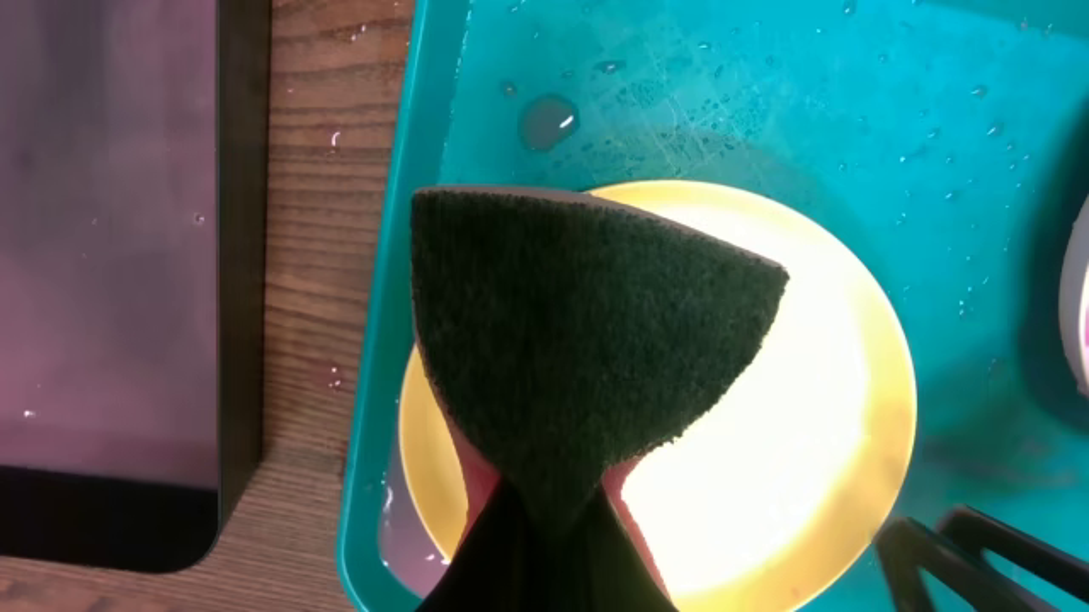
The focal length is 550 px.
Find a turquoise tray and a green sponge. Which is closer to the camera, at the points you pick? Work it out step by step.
Turquoise tray: at (887, 111), depth ≈ 19.4 cm
Green sponge: at (596, 313), depth ≈ 7.6 cm
Comparison: 7.6 < 19.4
Closer: green sponge
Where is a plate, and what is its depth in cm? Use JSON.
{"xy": [761, 498], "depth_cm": 22.6}
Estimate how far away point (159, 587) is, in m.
0.247
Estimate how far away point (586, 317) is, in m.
0.076
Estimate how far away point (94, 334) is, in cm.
21.6
